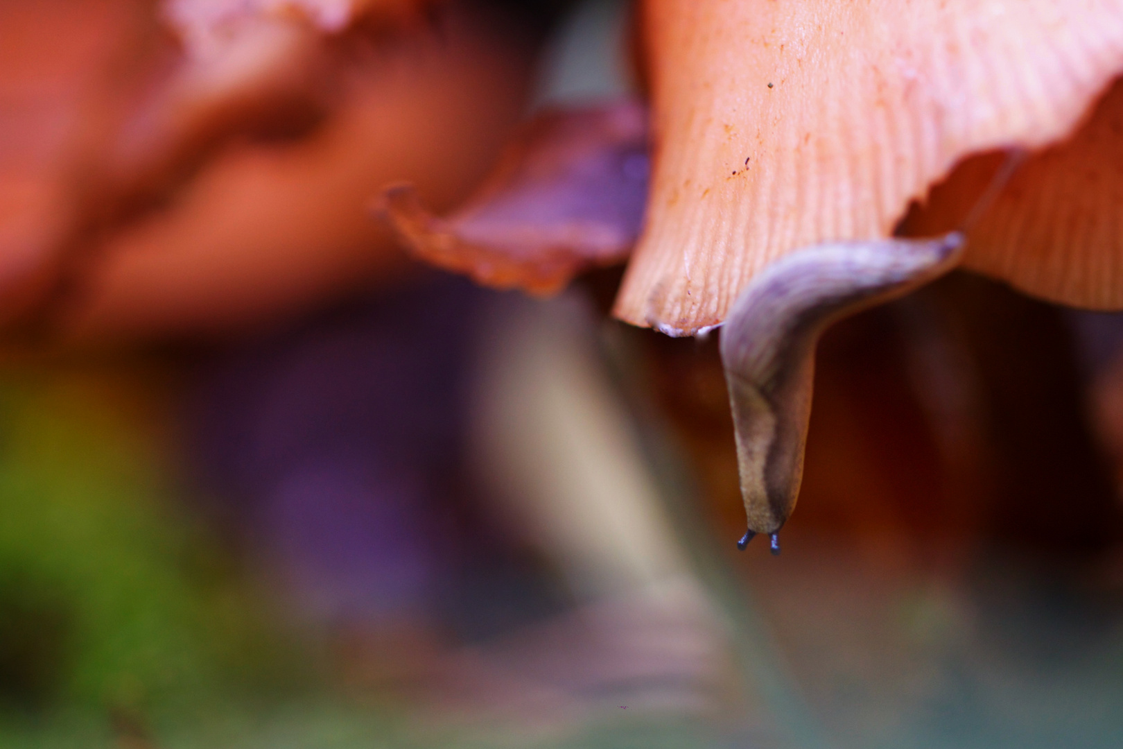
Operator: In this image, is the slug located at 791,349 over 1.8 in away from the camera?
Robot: yes
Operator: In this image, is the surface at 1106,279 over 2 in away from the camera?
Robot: yes
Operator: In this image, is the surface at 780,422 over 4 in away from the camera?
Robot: no
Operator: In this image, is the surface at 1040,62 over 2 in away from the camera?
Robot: yes
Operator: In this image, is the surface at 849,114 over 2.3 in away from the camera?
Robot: yes
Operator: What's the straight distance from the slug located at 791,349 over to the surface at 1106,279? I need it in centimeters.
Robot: My estimate is 3.5 cm.
